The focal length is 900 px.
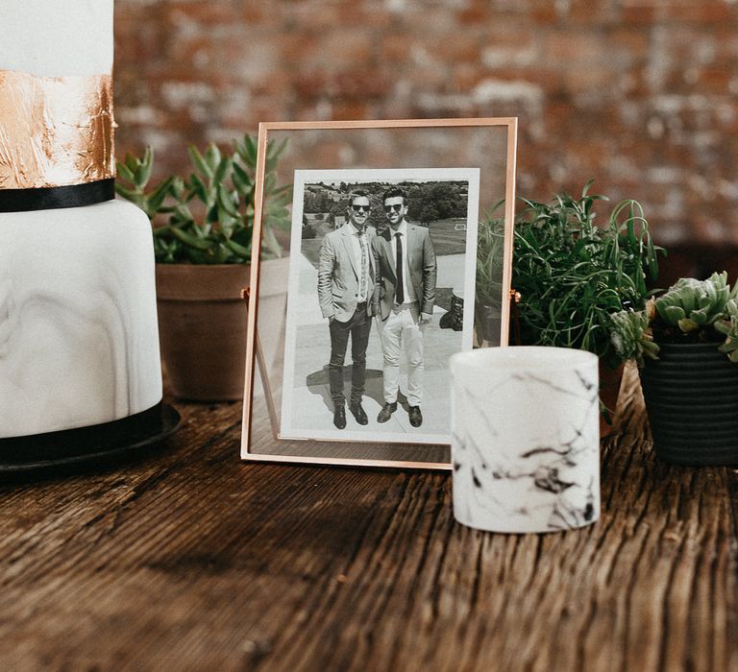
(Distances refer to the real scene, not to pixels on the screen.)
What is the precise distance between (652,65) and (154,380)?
0.94m

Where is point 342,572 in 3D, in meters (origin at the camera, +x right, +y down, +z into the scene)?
(-0.01, 0.13, 0.51)

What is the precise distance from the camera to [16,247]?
0.65m

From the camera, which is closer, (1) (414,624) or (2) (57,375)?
(1) (414,624)

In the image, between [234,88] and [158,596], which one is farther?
[234,88]

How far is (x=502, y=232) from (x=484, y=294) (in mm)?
48

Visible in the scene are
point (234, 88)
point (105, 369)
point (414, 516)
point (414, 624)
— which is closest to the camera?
point (414, 624)

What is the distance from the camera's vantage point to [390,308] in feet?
2.24

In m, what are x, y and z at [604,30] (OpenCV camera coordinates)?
(0.35, -0.45, 1.33)

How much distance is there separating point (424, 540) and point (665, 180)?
3.16 ft

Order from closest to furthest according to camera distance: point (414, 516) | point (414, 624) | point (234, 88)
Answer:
1. point (414, 624)
2. point (414, 516)
3. point (234, 88)

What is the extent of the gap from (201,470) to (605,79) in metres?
0.93

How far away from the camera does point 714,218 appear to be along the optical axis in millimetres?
1343

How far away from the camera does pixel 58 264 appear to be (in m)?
0.66

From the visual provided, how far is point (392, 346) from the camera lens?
68 centimetres

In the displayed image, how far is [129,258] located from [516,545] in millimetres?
373

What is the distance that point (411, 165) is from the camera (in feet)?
2.28

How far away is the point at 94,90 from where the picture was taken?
695mm

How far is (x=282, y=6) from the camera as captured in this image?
55.6 inches

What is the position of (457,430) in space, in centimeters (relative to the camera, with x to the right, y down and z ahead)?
(6, 6, 56)

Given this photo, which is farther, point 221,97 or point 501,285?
point 221,97

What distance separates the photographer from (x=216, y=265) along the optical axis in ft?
2.87

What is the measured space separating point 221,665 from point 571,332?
0.40m
